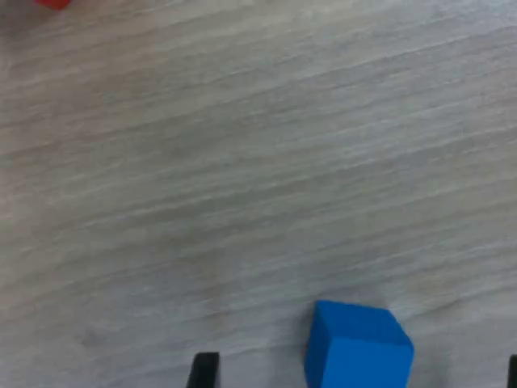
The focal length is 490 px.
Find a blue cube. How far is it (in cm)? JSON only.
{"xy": [359, 347], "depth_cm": 14.2}
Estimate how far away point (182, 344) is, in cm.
16.7
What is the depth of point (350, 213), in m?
0.16
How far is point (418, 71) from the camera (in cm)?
14.8
